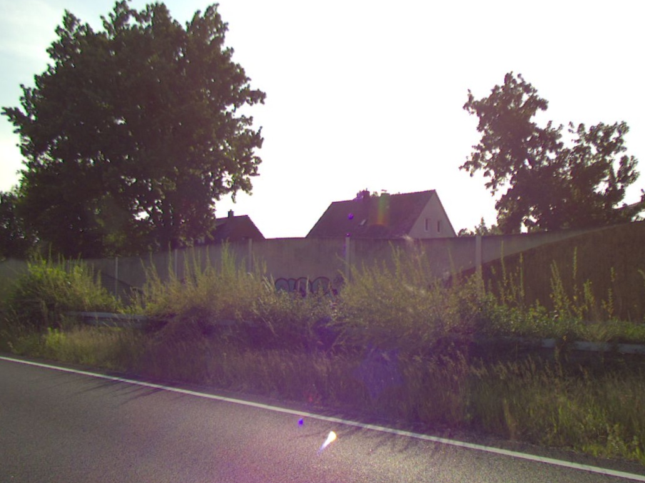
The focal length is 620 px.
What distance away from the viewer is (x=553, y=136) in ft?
84.6

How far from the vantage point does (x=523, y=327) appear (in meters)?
8.26

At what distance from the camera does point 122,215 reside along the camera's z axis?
135 ft

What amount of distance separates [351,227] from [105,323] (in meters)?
41.5

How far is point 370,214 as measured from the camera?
55.7 metres

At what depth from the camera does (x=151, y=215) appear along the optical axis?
42.9 metres

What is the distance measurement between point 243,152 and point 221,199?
8.15 meters

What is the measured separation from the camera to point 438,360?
7.15 m

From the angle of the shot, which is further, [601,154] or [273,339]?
[601,154]

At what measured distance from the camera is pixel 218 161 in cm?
3820

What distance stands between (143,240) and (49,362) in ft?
102

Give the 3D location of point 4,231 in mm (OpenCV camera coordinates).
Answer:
(-30790, -921, 60852)

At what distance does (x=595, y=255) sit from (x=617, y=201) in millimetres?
4602

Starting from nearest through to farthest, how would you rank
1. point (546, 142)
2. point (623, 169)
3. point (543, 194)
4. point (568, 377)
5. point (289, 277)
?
point (568, 377)
point (543, 194)
point (623, 169)
point (546, 142)
point (289, 277)

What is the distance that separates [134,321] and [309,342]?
531 cm

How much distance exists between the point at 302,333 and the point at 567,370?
4.39m

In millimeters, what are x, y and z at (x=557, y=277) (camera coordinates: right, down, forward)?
(7643, 1124, 20130)

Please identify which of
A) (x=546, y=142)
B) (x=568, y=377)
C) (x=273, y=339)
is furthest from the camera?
(x=546, y=142)

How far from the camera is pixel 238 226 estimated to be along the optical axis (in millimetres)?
68658

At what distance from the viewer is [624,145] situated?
2251cm

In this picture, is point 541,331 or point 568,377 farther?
point 541,331

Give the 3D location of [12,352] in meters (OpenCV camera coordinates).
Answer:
(-6.56, 2.30, 13.22)
